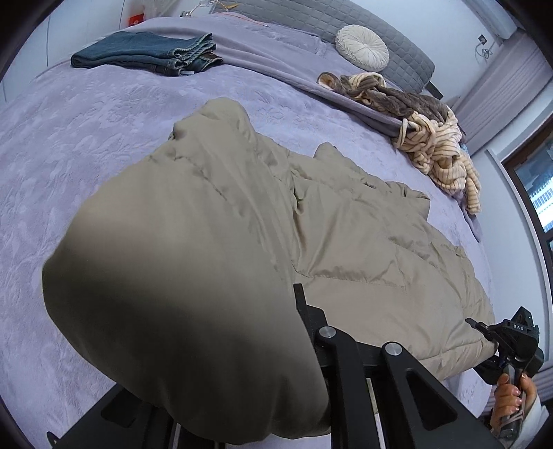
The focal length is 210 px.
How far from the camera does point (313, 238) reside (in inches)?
7.03

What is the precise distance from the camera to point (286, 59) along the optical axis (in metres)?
0.595

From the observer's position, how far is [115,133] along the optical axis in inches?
8.20

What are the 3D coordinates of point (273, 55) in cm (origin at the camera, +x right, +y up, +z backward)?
(-1.3, 59.1, -57.5)

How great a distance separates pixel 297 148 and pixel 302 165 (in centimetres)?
12.7

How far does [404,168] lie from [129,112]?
2.166ft

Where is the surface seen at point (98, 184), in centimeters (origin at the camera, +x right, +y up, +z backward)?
(-20.0, 4.8, -17.6)

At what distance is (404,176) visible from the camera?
49.2cm

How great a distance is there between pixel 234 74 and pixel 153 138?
1.046ft

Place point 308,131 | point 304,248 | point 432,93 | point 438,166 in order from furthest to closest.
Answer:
point 432,93 → point 438,166 → point 308,131 → point 304,248

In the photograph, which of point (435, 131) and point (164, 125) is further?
point (435, 131)

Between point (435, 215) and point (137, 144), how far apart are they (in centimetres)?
65.6

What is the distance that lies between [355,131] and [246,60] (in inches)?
14.43

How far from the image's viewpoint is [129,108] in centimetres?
23.6

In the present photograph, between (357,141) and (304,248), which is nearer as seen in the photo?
(304,248)

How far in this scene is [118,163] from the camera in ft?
0.640

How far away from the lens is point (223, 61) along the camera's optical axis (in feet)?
1.454

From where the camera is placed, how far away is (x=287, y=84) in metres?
0.486

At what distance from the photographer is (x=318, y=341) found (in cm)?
6.6

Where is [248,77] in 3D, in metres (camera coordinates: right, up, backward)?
(-0.069, 0.357, -0.427)

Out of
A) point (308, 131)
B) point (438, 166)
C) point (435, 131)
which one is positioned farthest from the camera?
point (438, 166)

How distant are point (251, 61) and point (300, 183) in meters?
0.504

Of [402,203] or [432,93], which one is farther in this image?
[432,93]
